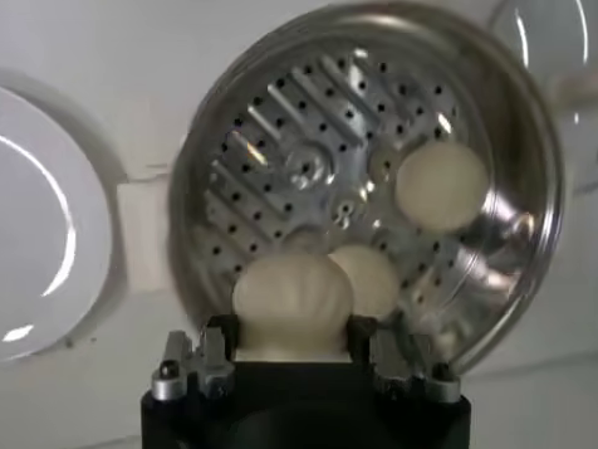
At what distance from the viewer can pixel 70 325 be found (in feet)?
1.52

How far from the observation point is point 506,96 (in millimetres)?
317

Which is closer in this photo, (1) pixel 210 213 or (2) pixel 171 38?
(1) pixel 210 213

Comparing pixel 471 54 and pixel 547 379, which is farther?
pixel 547 379

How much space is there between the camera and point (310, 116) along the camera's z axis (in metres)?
0.34

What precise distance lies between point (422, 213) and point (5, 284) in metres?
0.46

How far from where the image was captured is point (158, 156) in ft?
1.50

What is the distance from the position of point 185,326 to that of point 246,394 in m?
0.39

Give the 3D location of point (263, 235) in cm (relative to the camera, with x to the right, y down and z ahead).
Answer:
(-3.2, 1.0, 36.0)

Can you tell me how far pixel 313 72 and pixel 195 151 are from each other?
114 mm

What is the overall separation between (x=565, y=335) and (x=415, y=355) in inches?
23.88

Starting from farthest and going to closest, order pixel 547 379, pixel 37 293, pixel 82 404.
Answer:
pixel 547 379
pixel 82 404
pixel 37 293

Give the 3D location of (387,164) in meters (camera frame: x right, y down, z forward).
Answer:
(0.076, -0.052, 0.364)

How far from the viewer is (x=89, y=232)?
1.474 ft

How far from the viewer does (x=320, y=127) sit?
1.138ft

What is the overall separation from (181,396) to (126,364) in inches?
16.83

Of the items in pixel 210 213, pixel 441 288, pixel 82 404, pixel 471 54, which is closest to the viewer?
pixel 471 54

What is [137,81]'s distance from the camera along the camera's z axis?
43.4cm

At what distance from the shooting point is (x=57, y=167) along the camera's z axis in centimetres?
42.9

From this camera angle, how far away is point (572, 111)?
55.1 cm

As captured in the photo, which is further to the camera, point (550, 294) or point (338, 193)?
point (550, 294)

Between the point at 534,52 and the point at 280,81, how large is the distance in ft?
1.22

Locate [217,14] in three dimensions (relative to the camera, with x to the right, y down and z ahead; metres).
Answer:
(-0.088, -0.225, 0.436)
